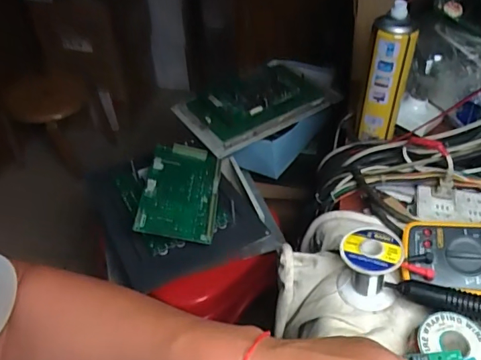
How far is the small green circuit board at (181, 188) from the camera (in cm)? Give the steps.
Opposite edges: (185, 144), (167, 238)
Actual size ≈ 16.0 cm
Apparent size = sqrt((185 - 167)^2 + (238 - 144)^2) = 96 px
Focal length ≈ 450 px
Depth = focal length * actual size / apparent size = 450 * 16.0 / 96 = 75.0 cm
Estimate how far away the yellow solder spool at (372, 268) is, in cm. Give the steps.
Opposite edges: (371, 226), (371, 312)
Actual size ≈ 9.3 cm
Apparent size = 312 - 226 = 86 px
Depth = focal length * actual size / apparent size = 450 * 9.3 / 86 = 48.7 cm
